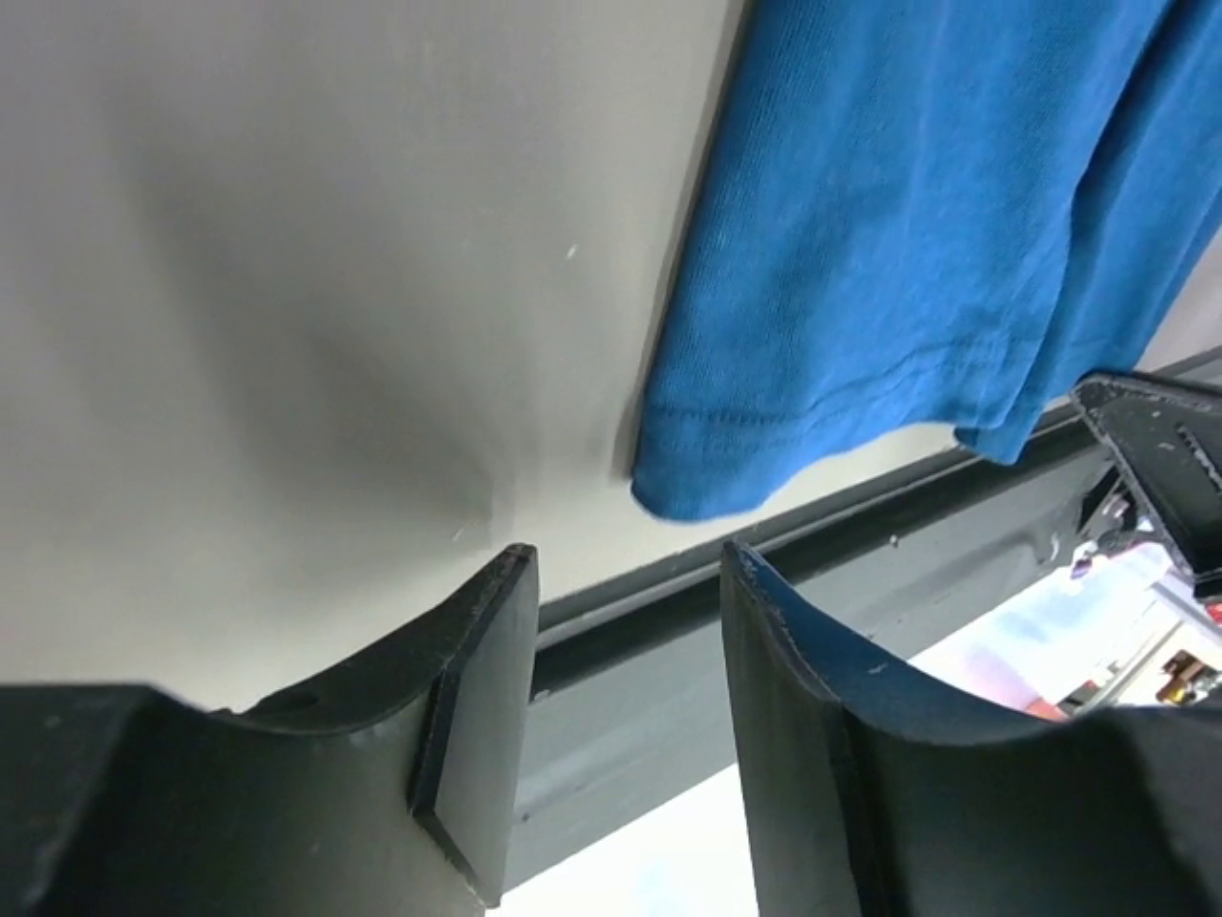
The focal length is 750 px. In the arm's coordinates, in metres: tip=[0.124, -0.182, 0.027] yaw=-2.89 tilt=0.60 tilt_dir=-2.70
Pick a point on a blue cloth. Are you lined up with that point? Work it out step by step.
Blue cloth: pixel (957, 205)
Going straight down, the gripper lands at: (576, 498)
Offset right in the picture ≈ 0.102 m
Offset up in the picture ≈ 0.040 m
Picture right, in the arm's axes = (cos(yaw), sin(yaw)) = (cos(-2.89), sin(-2.89)) = (-0.969, -0.249)
Picture up, in the arm's axes = (-sin(yaw), cos(yaw)) = (0.249, -0.969)
Move = offset right · picture right + offset up · picture up = 0.102 · (-0.969, -0.249) + 0.040 · (0.249, -0.969) = (-0.089, -0.064) m
Goal = tip + move = (0.124, -0.182) + (-0.089, -0.064) = (0.035, -0.246) m
Length of the move = √((-0.089)² + (-0.064)²) = 0.110 m
Lined up (within 0.02 m)? 0.110 ≥ 0.02, so no
